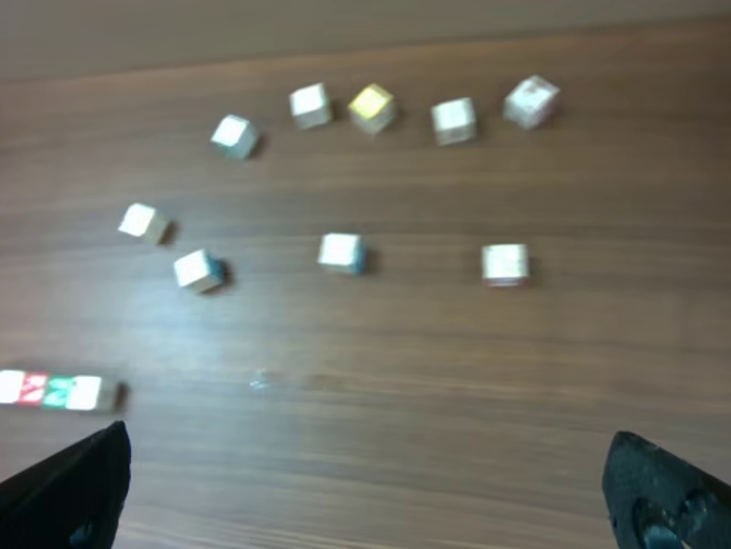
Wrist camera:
In camera coordinates, the spot at (413, 397) has a depth of 44 cm.
The 3D distance between the spot at (393, 458) and the spot at (625, 162) comes to 35 cm.
The depth of the spot at (393, 458) is 43 cm.
Taking depth into account, the spot at (110, 374) and the spot at (294, 430) are 21 cm apart.
Of the spot at (294, 430) and the spot at (29, 29), the more remote from the camera is the spot at (29, 29).
The estimated depth of the spot at (110, 374) from the camera is 50 cm.
The estimated depth of the spot at (625, 162) from the camera is 47 cm.
